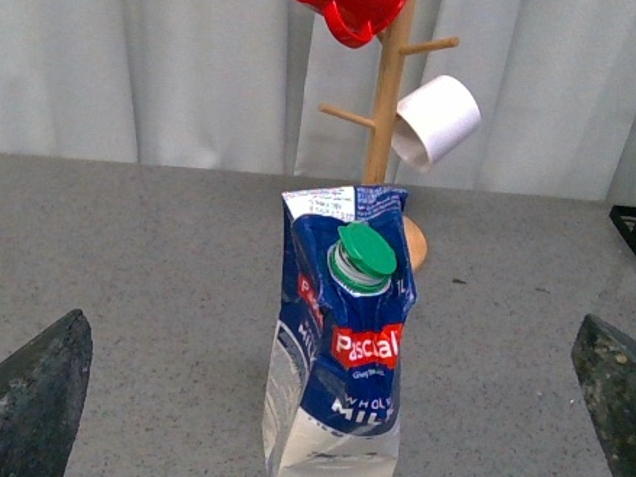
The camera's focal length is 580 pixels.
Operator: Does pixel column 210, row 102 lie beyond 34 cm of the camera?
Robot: yes
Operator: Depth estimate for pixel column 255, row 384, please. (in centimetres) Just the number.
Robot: 44.8
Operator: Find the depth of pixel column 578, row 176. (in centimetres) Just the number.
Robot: 73.1
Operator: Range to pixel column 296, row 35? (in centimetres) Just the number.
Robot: 63.9
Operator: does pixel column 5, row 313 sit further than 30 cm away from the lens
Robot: yes
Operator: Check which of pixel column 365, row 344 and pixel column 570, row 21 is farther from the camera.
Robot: pixel column 570, row 21
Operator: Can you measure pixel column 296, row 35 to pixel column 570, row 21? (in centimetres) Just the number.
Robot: 29.1
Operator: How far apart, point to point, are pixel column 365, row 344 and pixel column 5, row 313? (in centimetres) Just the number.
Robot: 35.9
